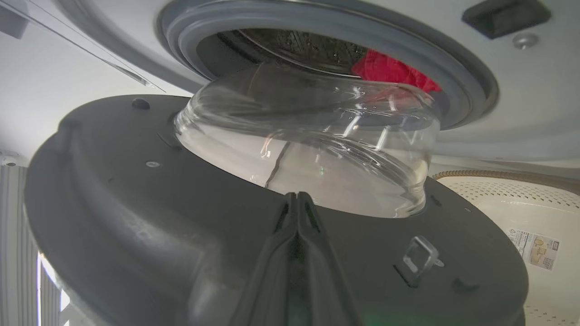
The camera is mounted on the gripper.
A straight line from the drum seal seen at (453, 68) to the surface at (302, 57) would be 32 centimetres long.
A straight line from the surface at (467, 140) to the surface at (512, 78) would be 23 centimetres long.
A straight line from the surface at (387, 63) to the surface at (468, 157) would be 23 centimetres long.
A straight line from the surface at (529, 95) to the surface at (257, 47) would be 33 centimetres long.
